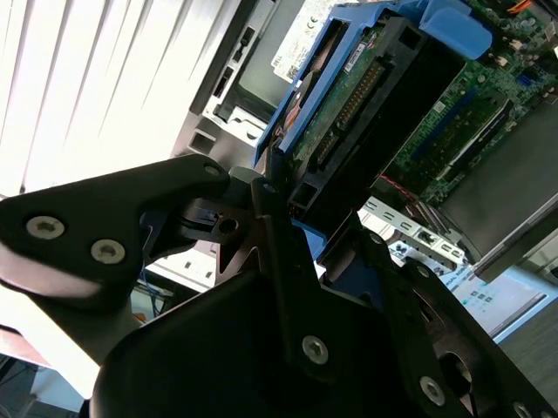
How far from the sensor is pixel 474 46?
3.96 inches

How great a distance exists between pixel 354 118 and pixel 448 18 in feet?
0.131

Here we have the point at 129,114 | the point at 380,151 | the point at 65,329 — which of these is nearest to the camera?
the point at 65,329

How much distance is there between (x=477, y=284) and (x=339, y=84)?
1.786ft

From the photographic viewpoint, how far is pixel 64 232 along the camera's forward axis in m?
0.069

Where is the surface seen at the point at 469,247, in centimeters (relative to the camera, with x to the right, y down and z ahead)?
(22.7, 4.8, 40.6)

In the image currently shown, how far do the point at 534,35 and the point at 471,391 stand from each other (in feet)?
1.470

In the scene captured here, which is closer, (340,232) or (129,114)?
(340,232)

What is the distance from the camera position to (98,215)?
0.250 feet

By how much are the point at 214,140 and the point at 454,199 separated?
33.9 centimetres

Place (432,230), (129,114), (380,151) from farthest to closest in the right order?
(129,114) → (432,230) → (380,151)

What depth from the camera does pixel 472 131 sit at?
15.06 inches

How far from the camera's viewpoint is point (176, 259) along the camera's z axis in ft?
1.929

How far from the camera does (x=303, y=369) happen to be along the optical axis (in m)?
0.062

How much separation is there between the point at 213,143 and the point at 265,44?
21.5cm

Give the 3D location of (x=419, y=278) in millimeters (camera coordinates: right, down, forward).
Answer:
(47, 24, 114)

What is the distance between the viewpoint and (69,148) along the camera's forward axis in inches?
19.40

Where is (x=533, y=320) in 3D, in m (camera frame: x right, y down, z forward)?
(1.382, 0.619, 1.850)

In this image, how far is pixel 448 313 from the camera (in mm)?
104

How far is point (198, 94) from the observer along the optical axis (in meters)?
0.282

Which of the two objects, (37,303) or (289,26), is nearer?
(37,303)

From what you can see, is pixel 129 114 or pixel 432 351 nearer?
pixel 432 351
